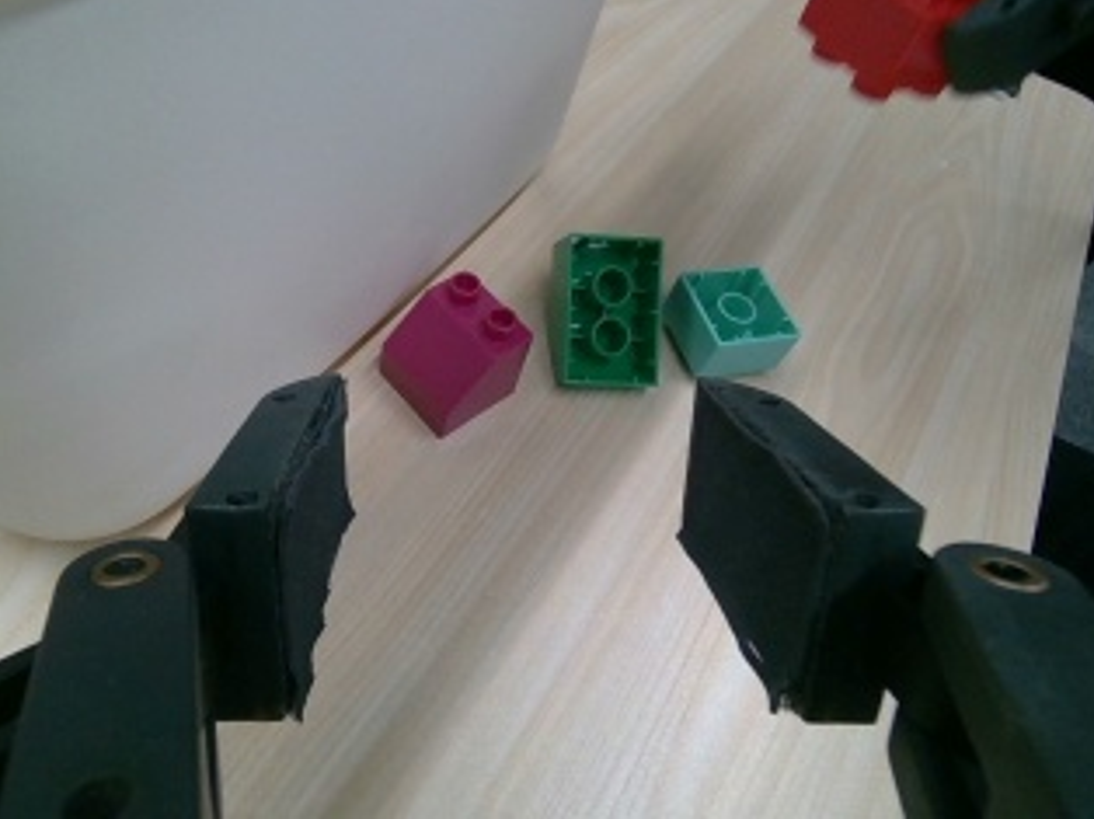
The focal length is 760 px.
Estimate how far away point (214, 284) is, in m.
0.154
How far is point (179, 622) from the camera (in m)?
0.064
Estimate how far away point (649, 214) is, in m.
0.305
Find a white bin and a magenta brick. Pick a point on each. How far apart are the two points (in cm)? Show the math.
White bin: pixel (120, 210), depth ≈ 11.9 cm
Magenta brick: pixel (461, 353), depth ≈ 22.0 cm
Gap in the image plane ≈ 5.7 cm
Depth gap = 22.0 − 11.9 = 10.1 cm
Distance = √(gap in the image plane² + depth gap²) = √(5.7² + 10.1²) = 11.6 cm
